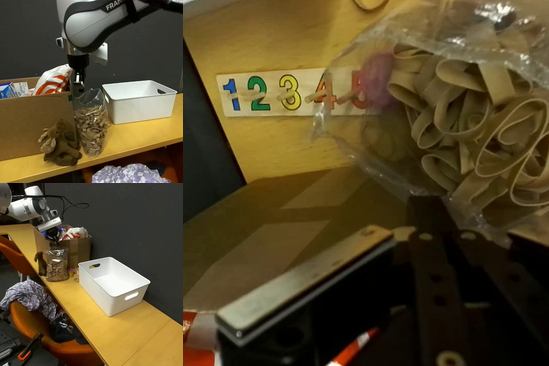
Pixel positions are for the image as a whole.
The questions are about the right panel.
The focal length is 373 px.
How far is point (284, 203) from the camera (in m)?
0.383
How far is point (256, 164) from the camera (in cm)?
51.7
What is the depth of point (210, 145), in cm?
51.8
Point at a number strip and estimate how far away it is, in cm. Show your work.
Position in the image: (274, 86)
Edge pixels: (295, 70), (296, 115)
Apparent size = √((296 - 295)² + (115 - 70)²) = 45 px
Physical size ≈ 5.3 cm
Distance from the camera = focal length × physical size / apparent size = 373 × 5.3 / 45 = 43.9 cm
